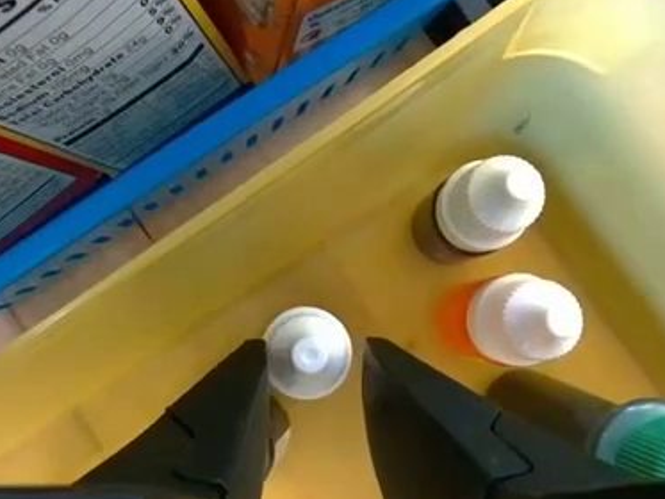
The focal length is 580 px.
**How far does the camera sit from the small white-capped bottle located at 305,350, in centimeters?**
10.4

**I need to know: is the yellow bin located at 632,95 over 20 centimeters from the camera? Answer yes or no.**
No.

**Tell me the distance from the camera to the point at 656,344. (Unit: centimeters)**
14.0

**Which is the more faraway one, the point at 148,82 or the point at 155,268?**
point at 148,82

